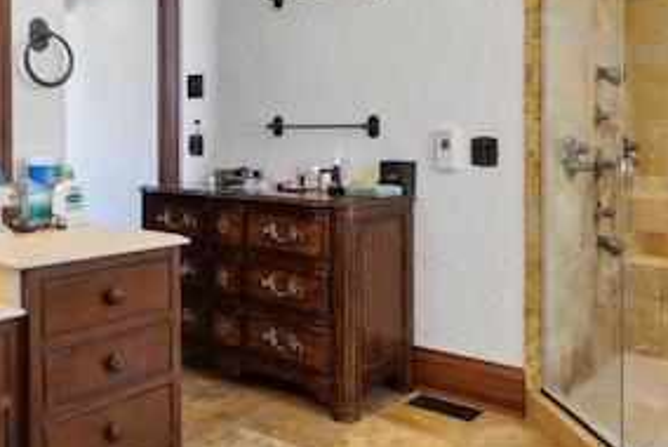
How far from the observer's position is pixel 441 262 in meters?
3.05

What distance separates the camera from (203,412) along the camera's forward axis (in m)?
2.96

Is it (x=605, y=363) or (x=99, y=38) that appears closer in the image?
(x=605, y=363)

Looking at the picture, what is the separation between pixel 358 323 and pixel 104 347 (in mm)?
1257

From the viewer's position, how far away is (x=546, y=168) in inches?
108

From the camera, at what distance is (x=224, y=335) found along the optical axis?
3.21m

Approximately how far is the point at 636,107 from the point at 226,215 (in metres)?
1.73

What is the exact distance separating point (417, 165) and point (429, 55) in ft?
1.58

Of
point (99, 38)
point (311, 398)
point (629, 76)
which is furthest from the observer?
point (99, 38)

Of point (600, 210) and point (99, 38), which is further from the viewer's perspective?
point (99, 38)

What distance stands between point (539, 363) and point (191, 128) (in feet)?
7.06

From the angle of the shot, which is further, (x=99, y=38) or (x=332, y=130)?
(x=99, y=38)

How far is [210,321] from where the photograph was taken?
3263mm

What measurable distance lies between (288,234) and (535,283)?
3.27 feet

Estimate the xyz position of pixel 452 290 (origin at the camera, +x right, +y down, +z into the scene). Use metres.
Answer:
(0.50, 0.27, 3.04)

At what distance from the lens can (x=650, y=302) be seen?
107 inches

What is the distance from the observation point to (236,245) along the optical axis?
310cm

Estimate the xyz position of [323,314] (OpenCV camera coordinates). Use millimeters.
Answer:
(-41, 342, 2837)

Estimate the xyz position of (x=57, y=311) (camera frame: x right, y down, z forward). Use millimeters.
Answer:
(-637, 196, 1668)

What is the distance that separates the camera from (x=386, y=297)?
3.00m

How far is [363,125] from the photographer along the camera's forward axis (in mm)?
3198

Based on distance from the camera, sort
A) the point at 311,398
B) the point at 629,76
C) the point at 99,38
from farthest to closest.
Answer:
the point at 99,38, the point at 311,398, the point at 629,76

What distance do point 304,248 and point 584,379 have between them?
1162mm
